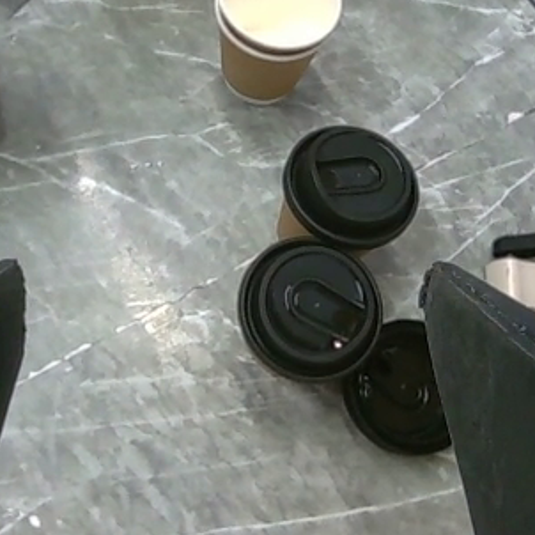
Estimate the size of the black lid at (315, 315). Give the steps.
True size ≈ 8.8 cm
Edges: (241, 281), (375, 342)
Size in pixels = √((375 − 241)² + (342 − 281)²) = 147 px
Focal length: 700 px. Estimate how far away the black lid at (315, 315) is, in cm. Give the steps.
Depth = focal length × true size ÷ size in pixels = 700 × 8.8 ÷ 147 = 41.9 cm
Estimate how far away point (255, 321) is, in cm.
41.4
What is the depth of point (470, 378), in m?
0.120
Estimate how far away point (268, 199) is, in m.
0.548
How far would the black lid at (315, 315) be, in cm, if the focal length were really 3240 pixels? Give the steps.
Depth = focal length × true size ÷ size in pixels = 3240 × 8.8 ÷ 147 = 194.0 cm
